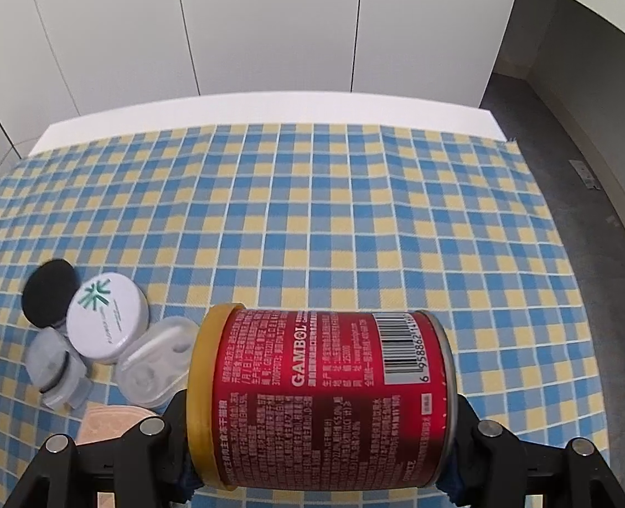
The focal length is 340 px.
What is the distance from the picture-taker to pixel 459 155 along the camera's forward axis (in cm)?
27.9

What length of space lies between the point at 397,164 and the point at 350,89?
82.8cm

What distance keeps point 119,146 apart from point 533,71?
1.866 metres

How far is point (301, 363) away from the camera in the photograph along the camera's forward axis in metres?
0.077

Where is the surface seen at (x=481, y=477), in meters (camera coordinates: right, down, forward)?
(0.039, 0.051, 0.060)

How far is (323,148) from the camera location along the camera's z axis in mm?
278

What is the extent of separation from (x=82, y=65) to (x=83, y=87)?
0.089 metres

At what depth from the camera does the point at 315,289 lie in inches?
8.11

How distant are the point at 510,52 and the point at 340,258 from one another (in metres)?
1.756

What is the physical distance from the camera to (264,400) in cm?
7.2

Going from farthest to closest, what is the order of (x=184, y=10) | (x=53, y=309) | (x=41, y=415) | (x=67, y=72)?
(x=67, y=72) > (x=184, y=10) > (x=53, y=309) > (x=41, y=415)

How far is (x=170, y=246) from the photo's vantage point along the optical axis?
22.3cm

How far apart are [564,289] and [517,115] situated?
51.38 inches

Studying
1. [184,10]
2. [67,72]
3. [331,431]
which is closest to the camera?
[331,431]

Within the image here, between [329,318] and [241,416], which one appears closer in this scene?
[241,416]

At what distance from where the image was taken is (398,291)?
205mm

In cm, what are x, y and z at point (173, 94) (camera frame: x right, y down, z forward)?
(-44.2, -51.3, 94.8)

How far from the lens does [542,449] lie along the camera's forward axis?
63 millimetres

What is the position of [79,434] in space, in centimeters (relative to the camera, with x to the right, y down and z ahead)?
(-12.9, 9.6, 13.6)

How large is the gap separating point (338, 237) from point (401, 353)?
15.3cm

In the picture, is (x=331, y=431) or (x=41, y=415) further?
(x=41, y=415)

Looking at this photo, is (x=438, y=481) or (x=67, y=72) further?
(x=67, y=72)

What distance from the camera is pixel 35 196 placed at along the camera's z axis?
10.13 inches
